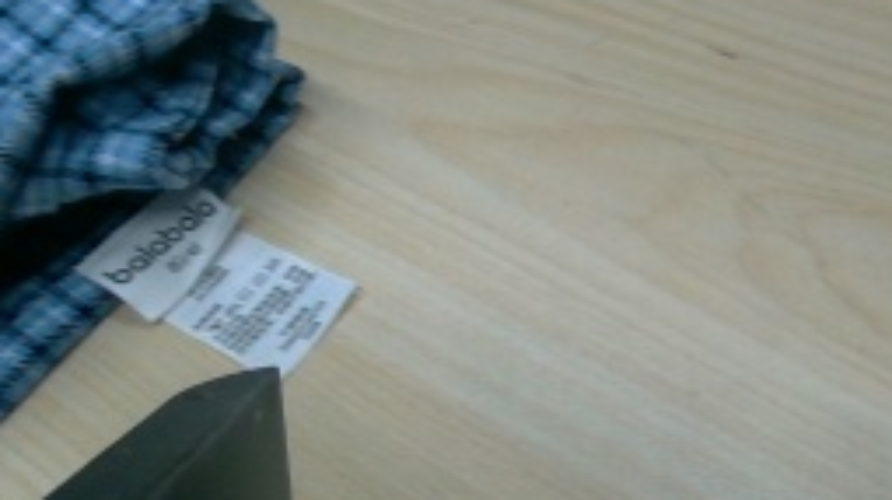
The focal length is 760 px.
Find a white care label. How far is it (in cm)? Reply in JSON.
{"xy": [145, 263], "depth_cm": 15.0}
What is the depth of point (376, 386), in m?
0.136
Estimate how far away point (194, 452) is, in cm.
7.0
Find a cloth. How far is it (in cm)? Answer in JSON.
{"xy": [47, 82], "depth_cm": 13.3}
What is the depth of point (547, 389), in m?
0.135
